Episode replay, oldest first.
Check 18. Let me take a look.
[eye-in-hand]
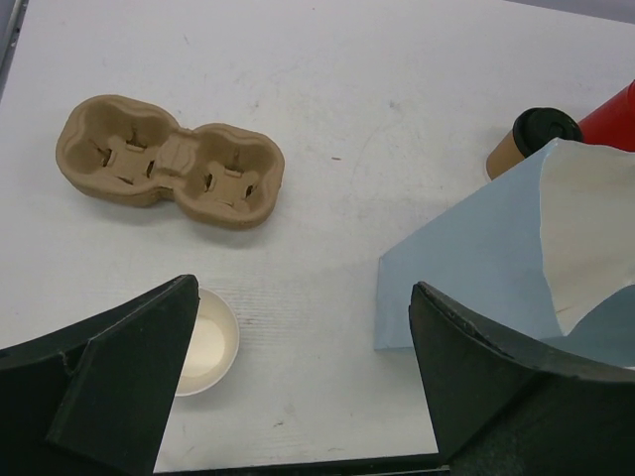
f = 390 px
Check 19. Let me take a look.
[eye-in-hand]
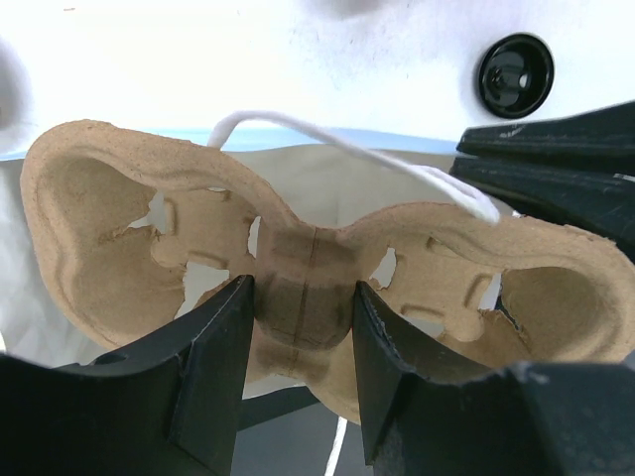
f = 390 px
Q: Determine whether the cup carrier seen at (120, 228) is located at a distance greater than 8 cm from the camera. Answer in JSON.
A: {"result": true}
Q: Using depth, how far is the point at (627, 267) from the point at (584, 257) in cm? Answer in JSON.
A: {"result_cm": 1.2}
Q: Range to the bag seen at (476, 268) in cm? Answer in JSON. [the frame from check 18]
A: {"result_cm": 26.2}
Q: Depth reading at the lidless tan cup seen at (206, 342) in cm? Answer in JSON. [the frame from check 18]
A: {"result_cm": 39.9}
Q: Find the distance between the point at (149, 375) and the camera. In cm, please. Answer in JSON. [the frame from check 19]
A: {"result_cm": 6.0}
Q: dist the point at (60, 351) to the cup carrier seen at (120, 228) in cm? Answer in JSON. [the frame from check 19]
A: {"result_cm": 34.2}
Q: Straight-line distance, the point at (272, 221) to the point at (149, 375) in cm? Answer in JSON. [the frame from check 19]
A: {"result_cm": 7.4}
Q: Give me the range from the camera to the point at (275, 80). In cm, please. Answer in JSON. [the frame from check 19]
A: {"result_cm": 39.6}
